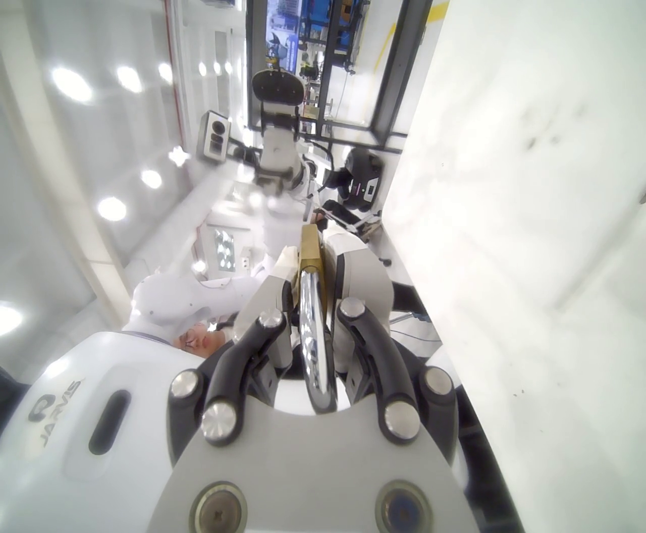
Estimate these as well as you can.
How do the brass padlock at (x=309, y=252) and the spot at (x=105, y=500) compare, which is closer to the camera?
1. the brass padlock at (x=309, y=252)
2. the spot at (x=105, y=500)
1. the brass padlock at (x=309, y=252)

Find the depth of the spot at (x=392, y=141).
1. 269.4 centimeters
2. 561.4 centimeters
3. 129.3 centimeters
3. 129.3 centimeters

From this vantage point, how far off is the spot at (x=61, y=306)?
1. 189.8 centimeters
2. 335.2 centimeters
2. 335.2 centimeters

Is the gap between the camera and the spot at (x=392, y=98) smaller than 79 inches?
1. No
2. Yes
2. Yes

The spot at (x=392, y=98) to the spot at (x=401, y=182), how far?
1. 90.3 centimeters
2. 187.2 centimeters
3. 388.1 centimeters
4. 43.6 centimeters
1. 90.3 centimeters

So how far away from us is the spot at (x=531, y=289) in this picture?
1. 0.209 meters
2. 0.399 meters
1. 0.209 meters

